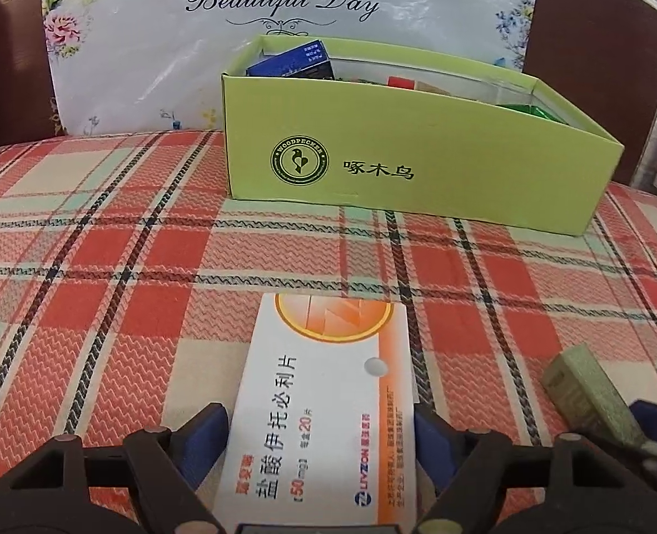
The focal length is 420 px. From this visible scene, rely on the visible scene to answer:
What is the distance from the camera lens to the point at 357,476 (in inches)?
4.67

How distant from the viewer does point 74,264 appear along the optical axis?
21.1 centimetres

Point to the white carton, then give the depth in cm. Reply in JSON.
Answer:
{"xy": [323, 407], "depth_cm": 13.7}

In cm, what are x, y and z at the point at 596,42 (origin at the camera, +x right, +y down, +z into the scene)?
(28.6, -24.9, 32.5)

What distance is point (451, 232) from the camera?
27.0 cm

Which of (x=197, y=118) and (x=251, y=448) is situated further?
(x=197, y=118)

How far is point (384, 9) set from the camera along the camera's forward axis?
32.3 cm

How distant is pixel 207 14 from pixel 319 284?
0.933ft

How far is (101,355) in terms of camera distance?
0.169 meters

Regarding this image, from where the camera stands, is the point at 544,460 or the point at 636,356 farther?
the point at 636,356

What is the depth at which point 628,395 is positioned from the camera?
7.09 inches

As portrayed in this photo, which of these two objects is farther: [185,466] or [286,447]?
[286,447]

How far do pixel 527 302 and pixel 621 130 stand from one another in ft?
1.113

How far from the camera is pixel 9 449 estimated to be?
0.123 m

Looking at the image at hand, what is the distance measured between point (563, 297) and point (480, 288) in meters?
0.064

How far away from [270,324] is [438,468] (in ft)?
0.286

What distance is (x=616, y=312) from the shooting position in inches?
9.22

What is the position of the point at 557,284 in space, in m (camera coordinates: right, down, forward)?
(0.152, 0.008, 0.244)
